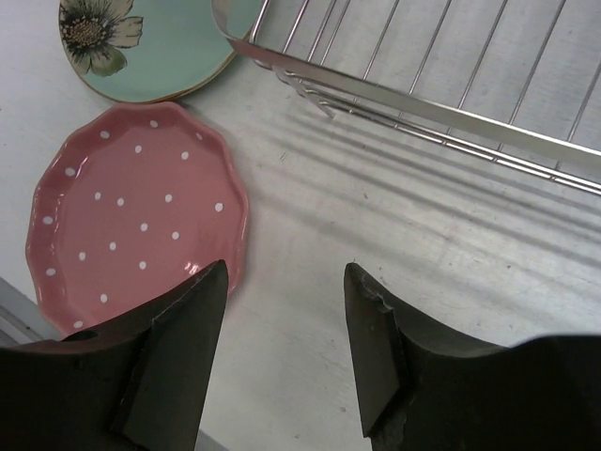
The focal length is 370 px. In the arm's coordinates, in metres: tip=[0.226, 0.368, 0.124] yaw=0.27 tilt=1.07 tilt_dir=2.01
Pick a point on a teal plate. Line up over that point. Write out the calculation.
Teal plate: pixel (138, 51)
Going straight down, the gripper lands at: (336, 279)
Error right in the picture: about -0.162 m
Error up in the picture: about 0.189 m
Picture right, in the arm's axes = (cos(yaw), sin(yaw)) = (cos(0.27), sin(0.27)) = (0.964, 0.267)
Picture up, in the arm's axes = (-sin(yaw), cos(yaw)) = (-0.267, 0.964)
Move = error right * picture right + error up * picture up = -0.162 * (0.964, 0.267) + 0.189 * (-0.267, 0.964) = (-0.207, 0.139) m
Goal = tip + move = (0.226, 0.368) + (-0.207, 0.139) = (0.019, 0.507) m
Length of the move = sqrt((-0.207)^2 + 0.139^2) = 0.249 m
Lined up to begin with (within 0.02 m)? 0.249 >= 0.02, so no
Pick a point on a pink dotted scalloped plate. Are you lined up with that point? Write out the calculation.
Pink dotted scalloped plate: pixel (141, 201)
Going straight down, the gripper lands at: (336, 279)
Error right in the picture: about -0.152 m
Error up in the picture: about 0.061 m
Picture right, in the arm's axes = (cos(yaw), sin(yaw)) = (cos(0.27), sin(0.27)) = (0.964, 0.267)
Picture up, in the arm's axes = (-sin(yaw), cos(yaw)) = (-0.267, 0.964)
Move = error right * picture right + error up * picture up = -0.152 * (0.964, 0.267) + 0.061 * (-0.267, 0.964) = (-0.163, 0.018) m
Goal = tip + move = (0.226, 0.368) + (-0.163, 0.018) = (0.063, 0.386) m
Length of the move = sqrt((-0.163)^2 + 0.018^2) = 0.164 m
Lined up (within 0.02 m)? 0.164 >= 0.02, so no
